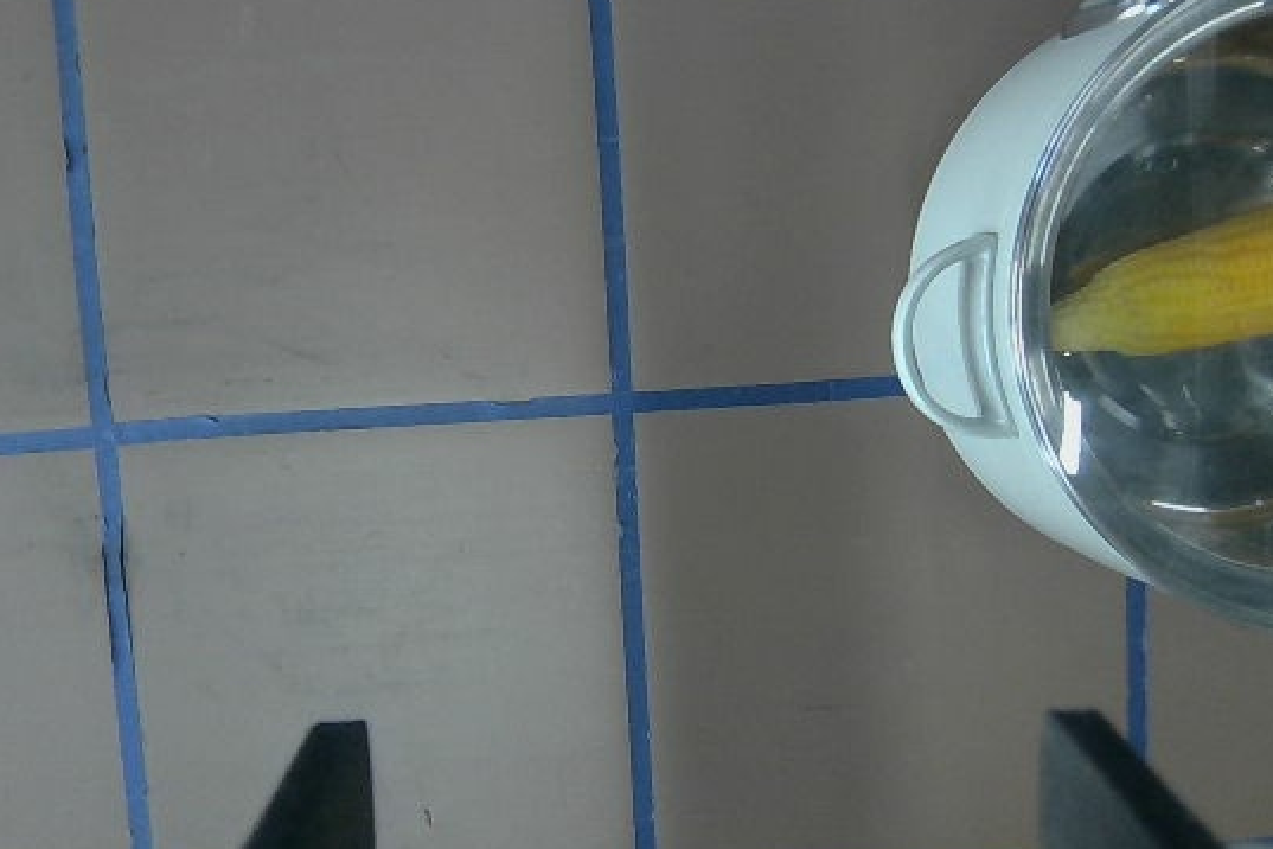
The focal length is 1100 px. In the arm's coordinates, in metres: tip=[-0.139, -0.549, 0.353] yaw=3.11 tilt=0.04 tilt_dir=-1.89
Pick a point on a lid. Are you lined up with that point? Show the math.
Lid: at (1198, 420)
Spot straight below the gripper: (630, 422)
Error right in the picture ≈ 0.239 m
Error up in the picture ≈ 0.004 m
Picture right, in the arm's axes = (cos(yaw), sin(yaw)) = (cos(3.11), sin(3.11)) = (-1.000, 0.032)
Picture up, in the arm's axes = (-sin(yaw), cos(yaw)) = (-0.032, -1.000)
Move = error right * picture right + error up * picture up = 0.239 * (-1.000, 0.032) + 0.004 * (-0.032, -1.000) = (-0.239, 0.004) m
Goal = tip + move = (-0.139, -0.549) + (-0.239, 0.004) = (-0.378, -0.545) m
Length of the move = sqrt((-0.239)^2 + 0.004^2) = 0.239 m
Lined up (within 0.02 m)? 0.239 >= 0.02, so no
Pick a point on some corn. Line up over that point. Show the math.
Corn: at (1229, 283)
Spot straight below the gripper: (630, 422)
Error right in the picture ≈ 0.225 m
Error up in the picture ≈ 0.062 m
Picture right, in the arm's axes = (cos(yaw), sin(yaw)) = (cos(3.11), sin(3.11)) = (-1.000, 0.032)
Picture up, in the arm's axes = (-sin(yaw), cos(yaw)) = (-0.032, -1.000)
Move = error right * picture right + error up * picture up = 0.225 * (-1.000, 0.032) + 0.062 * (-0.032, -1.000) = (-0.227, -0.055) m
Goal = tip + move = (-0.139, -0.549) + (-0.227, -0.055) = (-0.366, -0.604) m
Length of the move = sqrt((-0.227)^2 + (-0.055)^2) = 0.234 m
Lined up before the move (within 0.02 m)? 0.234 >= 0.02, so no
